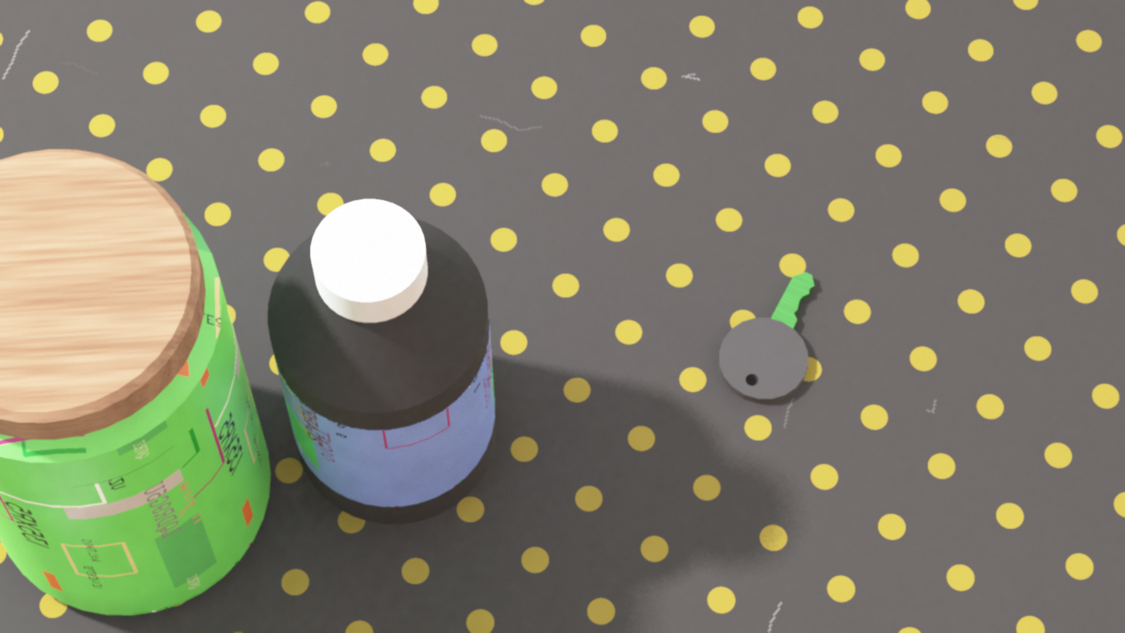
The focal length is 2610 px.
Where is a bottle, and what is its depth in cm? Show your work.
Position in the image: (385, 363)
Edges: (278, 370), (491, 353)
Size in the image = sqrt((491 - 278)**2 + (370 - 353)**2) = 214 px
Physical size ~ 5.9 cm
Distance = focal length * physical size / size in the image = 2610 * 5.9 / 214 = 72.0 cm
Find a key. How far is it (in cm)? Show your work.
Position in the image: (767, 350)
Edges: (728, 333), (802, 339)
Size in the image = sqrt((802 - 728)**2 + (339 - 333)**2) = 74 px
Physical size ~ 2.3 cm
Distance = focal length * physical size / size in the image = 2610 * 2.3 / 74 = 81.1 cm
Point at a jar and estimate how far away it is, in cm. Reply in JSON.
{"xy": [118, 391], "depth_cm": 64.3}
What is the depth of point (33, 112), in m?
0.84
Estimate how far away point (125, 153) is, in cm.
83.8
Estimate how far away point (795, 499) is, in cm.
78.7
